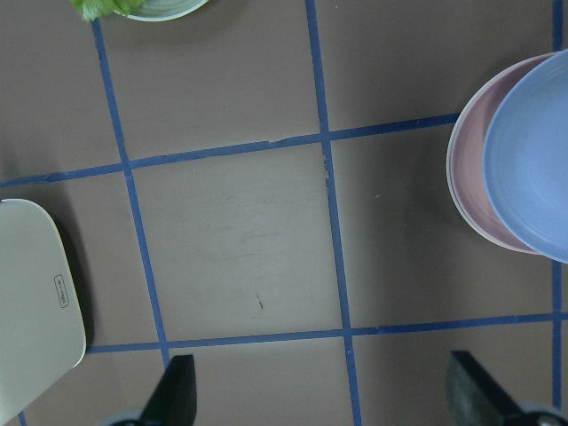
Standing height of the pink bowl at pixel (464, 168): 2.6 centimeters.
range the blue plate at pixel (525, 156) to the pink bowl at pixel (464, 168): 6.6 centimeters.
